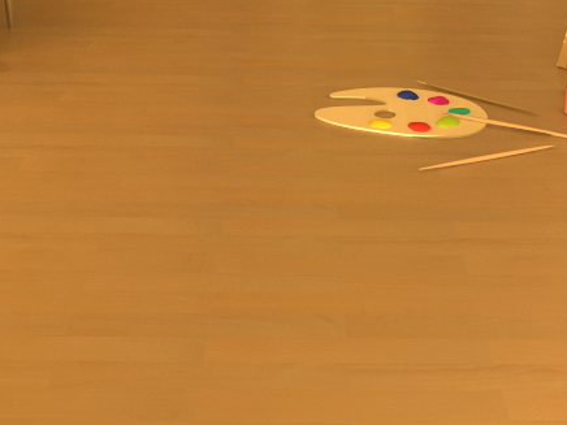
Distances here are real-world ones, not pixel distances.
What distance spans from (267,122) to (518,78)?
2.23 ft

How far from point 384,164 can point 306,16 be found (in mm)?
1076

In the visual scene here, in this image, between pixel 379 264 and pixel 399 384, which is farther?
pixel 379 264

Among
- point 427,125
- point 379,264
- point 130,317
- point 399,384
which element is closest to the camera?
point 399,384

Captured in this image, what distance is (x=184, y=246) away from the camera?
6.30 feet

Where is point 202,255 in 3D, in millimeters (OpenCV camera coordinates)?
(-131, 68, 1890)

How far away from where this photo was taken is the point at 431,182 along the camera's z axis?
7.10 ft

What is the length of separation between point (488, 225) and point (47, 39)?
144 centimetres

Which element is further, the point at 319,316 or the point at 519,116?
the point at 519,116

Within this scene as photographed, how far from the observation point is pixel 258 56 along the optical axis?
2.86 meters

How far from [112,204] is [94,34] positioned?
1.07m

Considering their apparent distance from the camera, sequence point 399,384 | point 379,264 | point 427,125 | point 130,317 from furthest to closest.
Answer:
point 427,125, point 379,264, point 130,317, point 399,384

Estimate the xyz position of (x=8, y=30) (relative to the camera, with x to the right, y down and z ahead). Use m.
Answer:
(-0.72, -0.48, 3.03)

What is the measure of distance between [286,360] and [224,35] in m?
1.57

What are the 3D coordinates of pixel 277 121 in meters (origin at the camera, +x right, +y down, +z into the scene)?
(-0.01, -0.19, 2.45)

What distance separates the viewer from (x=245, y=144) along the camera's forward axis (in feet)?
7.63

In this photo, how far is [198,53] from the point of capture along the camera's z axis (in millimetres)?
2873

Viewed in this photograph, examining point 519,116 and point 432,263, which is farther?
point 519,116

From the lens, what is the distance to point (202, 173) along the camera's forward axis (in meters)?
2.19

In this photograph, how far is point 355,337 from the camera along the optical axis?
1.67 metres

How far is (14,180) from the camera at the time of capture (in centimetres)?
216

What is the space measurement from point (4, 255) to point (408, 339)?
26.6 inches

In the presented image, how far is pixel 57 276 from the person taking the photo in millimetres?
1824
